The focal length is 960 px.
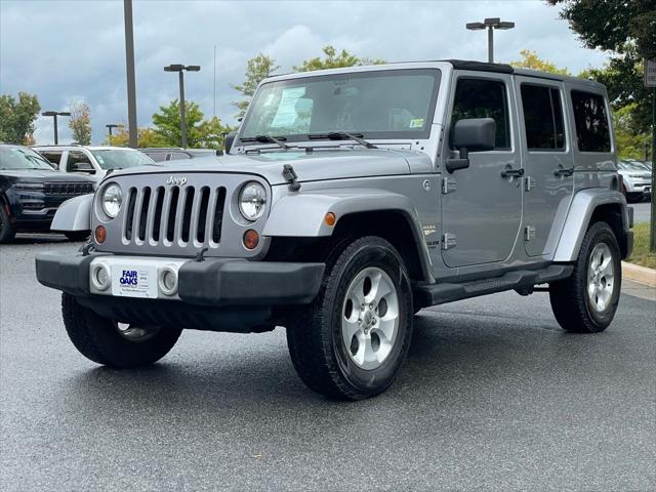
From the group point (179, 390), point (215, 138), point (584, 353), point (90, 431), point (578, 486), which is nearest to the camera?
point (578, 486)

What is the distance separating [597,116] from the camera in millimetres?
8117

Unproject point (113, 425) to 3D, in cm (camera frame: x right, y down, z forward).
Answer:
(-109, 91, 489)

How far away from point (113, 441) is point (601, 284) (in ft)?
15.0

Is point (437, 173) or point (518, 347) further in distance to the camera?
point (518, 347)

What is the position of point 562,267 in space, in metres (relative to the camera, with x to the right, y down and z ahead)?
(1.74, 0.16, 7.16)

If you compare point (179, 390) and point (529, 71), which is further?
point (529, 71)

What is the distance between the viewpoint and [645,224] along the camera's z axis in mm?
18562

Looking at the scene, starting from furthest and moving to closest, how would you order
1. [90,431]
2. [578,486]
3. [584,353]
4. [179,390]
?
1. [584,353]
2. [179,390]
3. [90,431]
4. [578,486]

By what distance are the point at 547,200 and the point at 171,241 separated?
3146 mm

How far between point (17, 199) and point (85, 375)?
1104 cm

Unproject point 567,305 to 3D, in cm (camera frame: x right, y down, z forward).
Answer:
(186, 47, 747)

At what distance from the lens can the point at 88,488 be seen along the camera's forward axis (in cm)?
393

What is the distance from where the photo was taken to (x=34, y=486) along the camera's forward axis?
3963 mm

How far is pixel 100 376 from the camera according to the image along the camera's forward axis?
237 inches

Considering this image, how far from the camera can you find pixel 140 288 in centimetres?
504

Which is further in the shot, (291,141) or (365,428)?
(291,141)

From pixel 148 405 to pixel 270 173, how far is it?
146 cm

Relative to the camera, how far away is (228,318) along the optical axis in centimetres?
500

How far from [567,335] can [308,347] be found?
10.8ft

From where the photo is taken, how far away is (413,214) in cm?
550

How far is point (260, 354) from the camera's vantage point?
6836mm

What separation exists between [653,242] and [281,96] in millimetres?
8117
